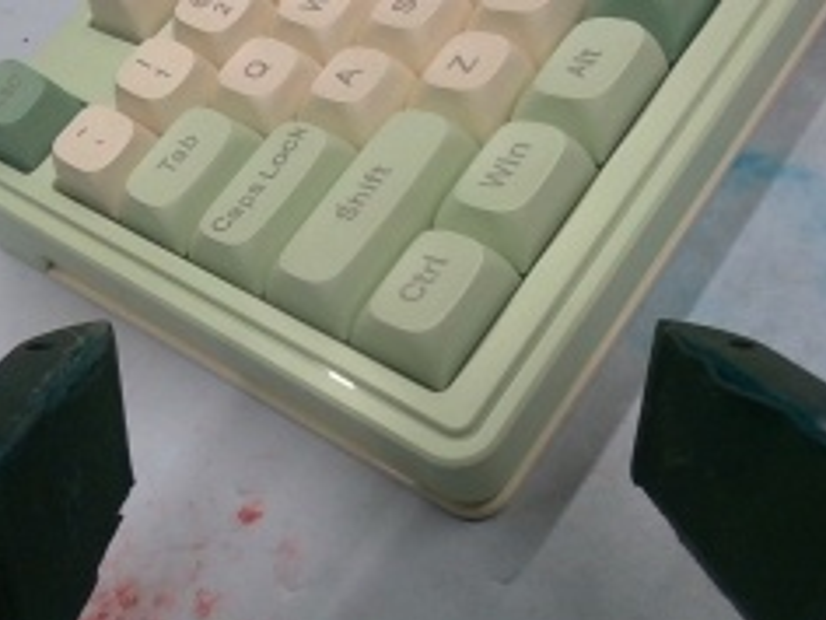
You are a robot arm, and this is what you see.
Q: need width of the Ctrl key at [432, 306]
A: 1.7 cm
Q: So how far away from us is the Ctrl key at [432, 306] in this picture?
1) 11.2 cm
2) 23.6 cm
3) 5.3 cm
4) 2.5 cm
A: 1
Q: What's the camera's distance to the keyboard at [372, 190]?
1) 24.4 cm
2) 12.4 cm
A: 2
